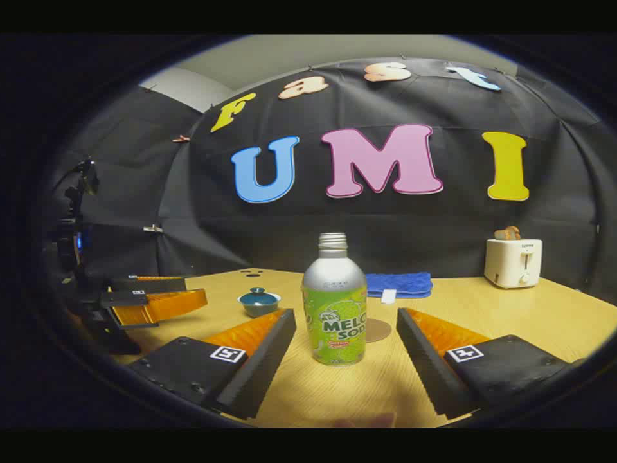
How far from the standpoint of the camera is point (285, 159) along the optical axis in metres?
0.74

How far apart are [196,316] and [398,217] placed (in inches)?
25.87

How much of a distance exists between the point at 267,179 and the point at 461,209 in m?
0.71

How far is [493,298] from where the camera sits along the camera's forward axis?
1.053 ft

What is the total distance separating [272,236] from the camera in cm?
80.7

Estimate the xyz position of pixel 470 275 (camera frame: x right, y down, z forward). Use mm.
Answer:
(541, 171, 522)

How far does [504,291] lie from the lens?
1.106ft

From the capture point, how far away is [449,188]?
0.52m

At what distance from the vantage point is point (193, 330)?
0.33 m

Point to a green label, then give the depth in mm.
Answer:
[333, 300], 202 mm

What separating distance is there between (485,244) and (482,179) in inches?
9.77

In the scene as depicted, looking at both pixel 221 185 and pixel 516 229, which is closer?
pixel 516 229

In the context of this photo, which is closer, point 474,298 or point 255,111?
point 474,298

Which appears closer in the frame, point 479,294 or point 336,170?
point 479,294

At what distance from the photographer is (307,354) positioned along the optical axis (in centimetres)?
26.4

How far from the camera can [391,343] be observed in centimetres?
26.5

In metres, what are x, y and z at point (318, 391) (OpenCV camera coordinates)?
(-0.001, 0.214, 0.175)

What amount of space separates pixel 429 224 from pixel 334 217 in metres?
0.32

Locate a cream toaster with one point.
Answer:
(513, 262)
